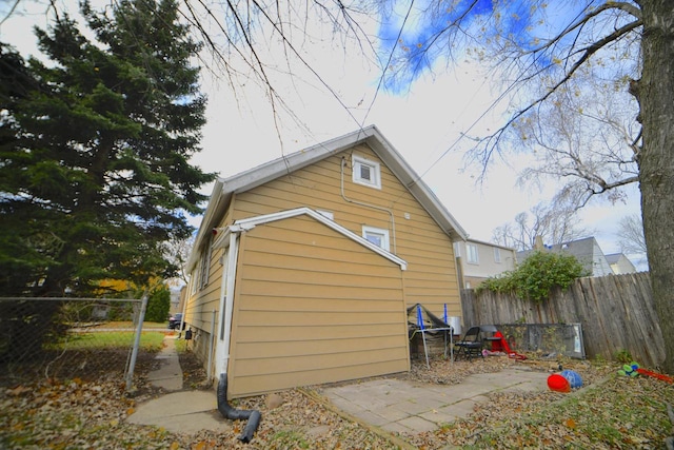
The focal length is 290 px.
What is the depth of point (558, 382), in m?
4.21
